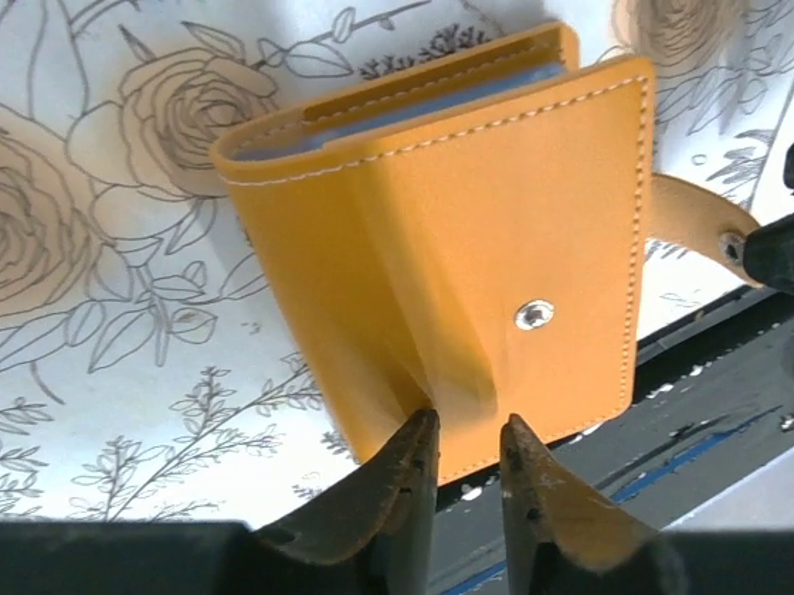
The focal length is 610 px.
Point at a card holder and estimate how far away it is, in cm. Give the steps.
Location: (438, 225)
Endpoints: (293, 333), (651, 168)
Size in pixels = sqrt((651 - 293)**2 + (333 - 168)**2) = 394 px
Physical size ~ 7.6 cm
Depth = focal length * physical size / size in pixels = 610 * 7.6 / 394 = 11.8 cm
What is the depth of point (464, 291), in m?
0.121
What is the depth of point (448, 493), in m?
0.214
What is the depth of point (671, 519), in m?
0.320
